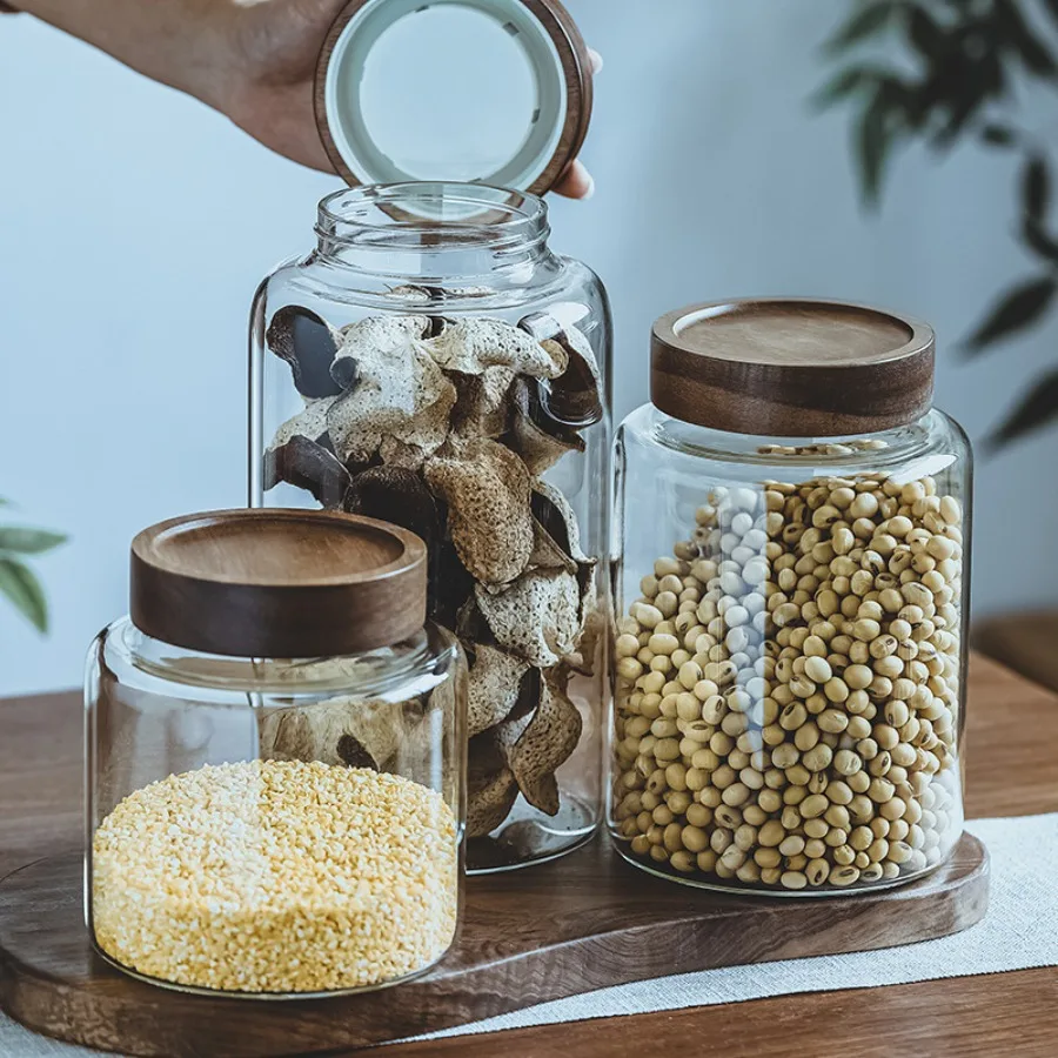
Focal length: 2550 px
Query: Find the real distance, not the image one, between the dried mushroom slice @ x=484, y=507 and the wooden lid @ x=278, y=583. Use millimeters.
Result: About 98 mm.
Query: In this image, is pixel x=562, y=613 over 1400 mm away from the camera?
Result: No.
Query: The pile of soybeans @ x=797, y=689 is how far from pixel x=501, y=705? Use millimeters.
Result: About 94 mm.
Query: Could you estimate how far pixel x=660, y=748 is from the camera? Use millimeters.
Result: About 797 mm.
Query: Is the wooden lid @ x=278, y=583 at less than 310 mm from the camera?
Result: No.
Query: Would you say the dried mushroom slice @ x=484, y=507 lies more than 400 mm from where the camera is?
Result: Yes.
Query: Guess how far the pile of soybeans @ x=797, y=689 is from the lens. Use millimeters.
Result: About 773 mm.
